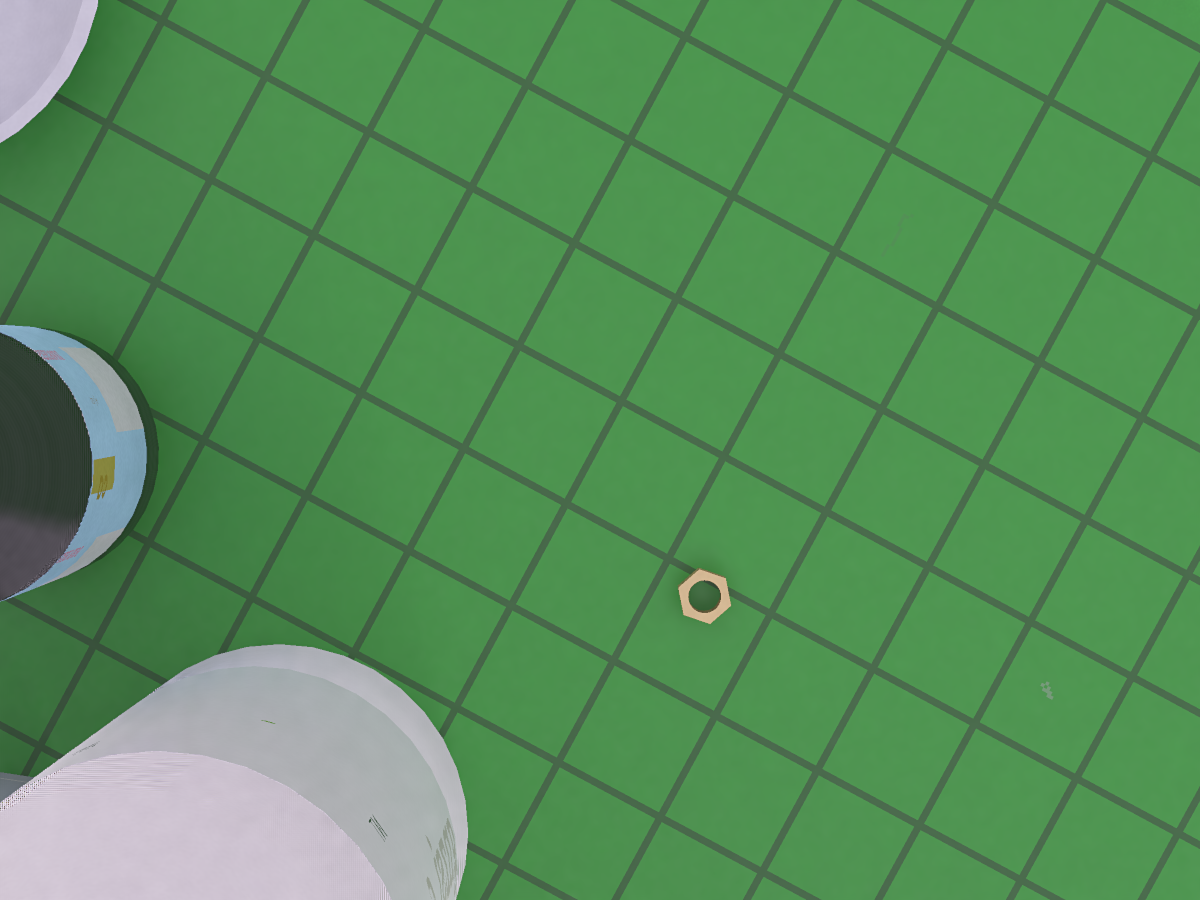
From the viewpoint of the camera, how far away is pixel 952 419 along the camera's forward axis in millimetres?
539

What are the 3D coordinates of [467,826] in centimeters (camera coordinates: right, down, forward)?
(-2.7, 7.6, 54.1)

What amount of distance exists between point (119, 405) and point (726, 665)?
0.432 feet

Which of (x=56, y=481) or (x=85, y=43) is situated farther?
(x=85, y=43)

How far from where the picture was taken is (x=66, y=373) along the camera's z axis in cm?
47.5

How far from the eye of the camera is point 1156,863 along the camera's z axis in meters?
0.542

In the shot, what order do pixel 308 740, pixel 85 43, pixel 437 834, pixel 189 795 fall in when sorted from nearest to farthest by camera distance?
pixel 189 795
pixel 308 740
pixel 437 834
pixel 85 43

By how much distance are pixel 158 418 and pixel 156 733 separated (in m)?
0.139

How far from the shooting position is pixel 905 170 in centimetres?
53.7

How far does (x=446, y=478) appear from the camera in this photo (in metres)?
0.539

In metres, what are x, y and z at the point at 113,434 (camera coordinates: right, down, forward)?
(-0.089, -0.003, 0.491)

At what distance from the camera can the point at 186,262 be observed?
1.765 feet

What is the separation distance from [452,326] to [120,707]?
0.102m

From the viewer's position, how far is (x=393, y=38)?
0.537 m

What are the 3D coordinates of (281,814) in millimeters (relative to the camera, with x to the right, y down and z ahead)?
(-44, 51, 372)

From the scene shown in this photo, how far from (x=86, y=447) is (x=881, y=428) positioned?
6.43 inches

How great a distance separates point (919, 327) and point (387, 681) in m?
0.128

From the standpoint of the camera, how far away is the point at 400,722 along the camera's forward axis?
1.665 feet

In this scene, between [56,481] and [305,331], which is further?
[305,331]

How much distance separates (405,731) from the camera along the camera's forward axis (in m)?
0.504

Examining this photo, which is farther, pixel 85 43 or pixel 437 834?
pixel 85 43

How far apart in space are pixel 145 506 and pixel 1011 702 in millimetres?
178

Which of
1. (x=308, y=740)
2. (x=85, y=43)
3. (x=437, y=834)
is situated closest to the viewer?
(x=308, y=740)
